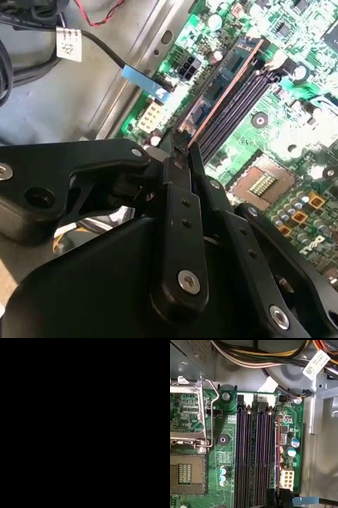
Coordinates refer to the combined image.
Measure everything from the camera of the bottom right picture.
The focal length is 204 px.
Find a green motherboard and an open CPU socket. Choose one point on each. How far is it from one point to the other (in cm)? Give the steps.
Green motherboard: pixel (225, 437), depth ≈ 20.5 cm
Open CPU socket: pixel (184, 473), depth ≈ 20.6 cm
Gap in the image plane ≈ 5.6 cm
Depth gap = 20.6 − 20.5 = 0.1 cm
Straight-line distance = √(gap in the image plane² + depth gap²) = √(5.6² + 0.1²) = 5.6 cm
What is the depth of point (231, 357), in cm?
18.8
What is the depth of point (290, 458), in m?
0.209
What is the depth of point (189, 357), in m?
0.122
